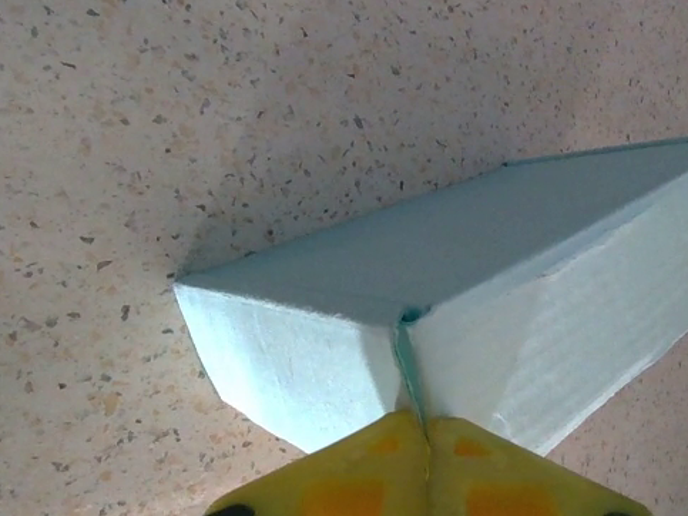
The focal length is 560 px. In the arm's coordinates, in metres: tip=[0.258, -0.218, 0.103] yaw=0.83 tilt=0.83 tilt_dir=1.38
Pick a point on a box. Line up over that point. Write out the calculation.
Box: pixel (533, 248)
Where the gripper would land: (321, 401)
Gap right in the image ≈ 0.028 m
Gap up in the image ≈ 0.033 m
Image right, in the arm's axes = (cos(yaw), sin(yaw)) = (cos(0.83), sin(0.83)) = (0.675, 0.738)
Image up, in the arm's axes = (-sin(yaw), cos(yaw)) = (-0.738, 0.675)
Move = gap right × image right + gap up × image up = 0.028 × (0.675, 0.738) + 0.033 × (-0.738, 0.675) = (-0.005, 0.043) m
Target = tip + move = (0.258, -0.218) + (-0.005, 0.043) = (0.253, -0.175) m
Length of the move = √((-0.005)² + 0.043²) = 0.043 m
Lined up before moving (within 0.02 m)? 0.043 ≥ 0.02, so no
